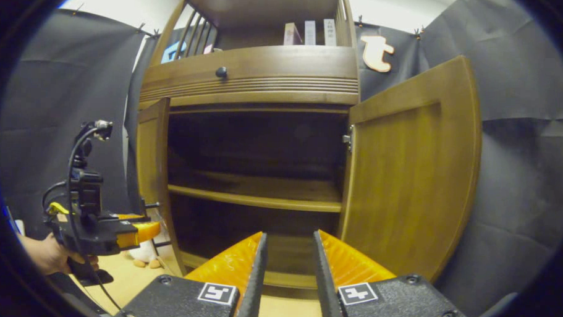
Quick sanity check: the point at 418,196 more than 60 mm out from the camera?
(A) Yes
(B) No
A
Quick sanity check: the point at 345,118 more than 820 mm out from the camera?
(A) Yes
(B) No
B
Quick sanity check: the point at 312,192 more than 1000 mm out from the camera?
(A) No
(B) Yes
A
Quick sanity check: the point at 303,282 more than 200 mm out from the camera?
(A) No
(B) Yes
B
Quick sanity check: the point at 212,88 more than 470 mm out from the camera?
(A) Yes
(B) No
B
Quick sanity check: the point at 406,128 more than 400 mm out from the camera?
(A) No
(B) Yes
A
